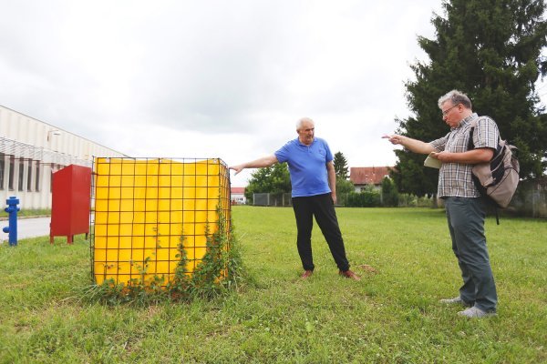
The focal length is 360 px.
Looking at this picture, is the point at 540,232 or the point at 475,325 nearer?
the point at 475,325

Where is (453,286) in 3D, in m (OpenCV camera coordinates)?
(1.97, 1.14, 3.99)

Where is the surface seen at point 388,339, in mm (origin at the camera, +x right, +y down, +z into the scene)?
(817, 1121, 2580)

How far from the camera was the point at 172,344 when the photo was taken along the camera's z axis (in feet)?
8.07

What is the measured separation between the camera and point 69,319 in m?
2.74

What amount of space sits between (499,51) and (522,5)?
7.89 feet

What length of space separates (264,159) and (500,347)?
2.79m

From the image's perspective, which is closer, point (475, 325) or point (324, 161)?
point (475, 325)

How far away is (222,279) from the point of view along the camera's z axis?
347cm

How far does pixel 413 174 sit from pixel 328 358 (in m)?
17.3

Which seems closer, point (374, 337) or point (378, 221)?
point (374, 337)

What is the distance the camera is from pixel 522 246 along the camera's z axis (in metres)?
7.29

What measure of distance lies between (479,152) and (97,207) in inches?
132

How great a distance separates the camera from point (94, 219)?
3.39 m

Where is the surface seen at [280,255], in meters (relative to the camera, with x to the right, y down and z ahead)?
(0.11, 1.18, 5.84)

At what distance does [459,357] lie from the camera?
2338 mm

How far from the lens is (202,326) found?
275cm

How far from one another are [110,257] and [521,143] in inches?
644

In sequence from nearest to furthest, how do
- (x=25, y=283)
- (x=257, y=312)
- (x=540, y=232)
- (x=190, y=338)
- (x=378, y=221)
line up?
(x=190, y=338) < (x=257, y=312) < (x=25, y=283) < (x=540, y=232) < (x=378, y=221)

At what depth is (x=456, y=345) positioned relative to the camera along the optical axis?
2504 mm

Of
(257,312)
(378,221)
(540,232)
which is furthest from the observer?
(378,221)

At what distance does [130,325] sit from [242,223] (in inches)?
402

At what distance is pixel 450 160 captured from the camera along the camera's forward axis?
3.08 metres
